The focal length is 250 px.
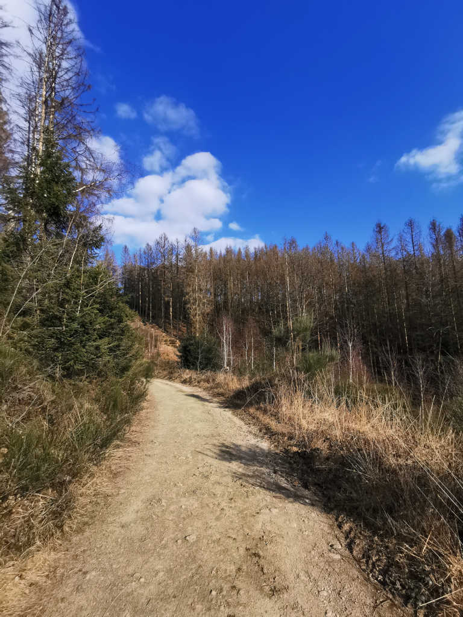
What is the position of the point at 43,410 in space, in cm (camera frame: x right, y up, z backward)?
(-287, -156, -384)

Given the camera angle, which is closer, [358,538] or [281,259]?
[358,538]

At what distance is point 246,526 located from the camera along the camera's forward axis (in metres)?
2.62

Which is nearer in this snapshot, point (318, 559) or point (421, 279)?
point (318, 559)

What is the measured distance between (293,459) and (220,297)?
40.1 metres

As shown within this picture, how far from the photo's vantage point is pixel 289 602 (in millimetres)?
1838

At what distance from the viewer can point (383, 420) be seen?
13.0 ft

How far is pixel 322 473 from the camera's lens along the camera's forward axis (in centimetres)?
370

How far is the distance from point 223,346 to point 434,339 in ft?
62.4

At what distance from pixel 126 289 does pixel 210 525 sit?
50.9 metres

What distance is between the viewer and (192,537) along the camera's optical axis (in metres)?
2.45

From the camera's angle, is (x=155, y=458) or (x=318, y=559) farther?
(x=155, y=458)

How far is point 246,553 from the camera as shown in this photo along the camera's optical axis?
89.7 inches

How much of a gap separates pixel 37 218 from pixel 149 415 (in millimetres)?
6287

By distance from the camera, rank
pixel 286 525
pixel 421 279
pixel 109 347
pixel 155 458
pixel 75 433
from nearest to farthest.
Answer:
pixel 286 525
pixel 75 433
pixel 155 458
pixel 109 347
pixel 421 279

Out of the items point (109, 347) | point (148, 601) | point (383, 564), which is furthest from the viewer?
point (109, 347)

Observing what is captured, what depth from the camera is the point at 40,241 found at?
21.4ft

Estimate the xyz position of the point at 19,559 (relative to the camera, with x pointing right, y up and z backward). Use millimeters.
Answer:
(-1665, -1973, -1981)

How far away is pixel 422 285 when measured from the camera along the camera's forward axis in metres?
25.0

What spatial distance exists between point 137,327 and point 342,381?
8706 mm

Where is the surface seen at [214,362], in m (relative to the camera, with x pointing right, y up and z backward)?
(-1.18, -3.72, -17.39)

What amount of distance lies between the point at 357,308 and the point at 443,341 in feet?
31.9

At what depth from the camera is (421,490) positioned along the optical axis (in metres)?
2.59
